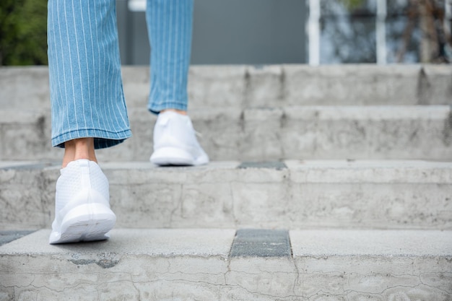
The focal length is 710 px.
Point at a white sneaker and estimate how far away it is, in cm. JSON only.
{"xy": [81, 204], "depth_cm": 111.4}
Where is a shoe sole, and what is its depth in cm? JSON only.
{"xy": [85, 224], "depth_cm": 112.5}
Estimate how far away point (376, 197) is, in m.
1.33
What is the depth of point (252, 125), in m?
1.61
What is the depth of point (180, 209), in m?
1.36
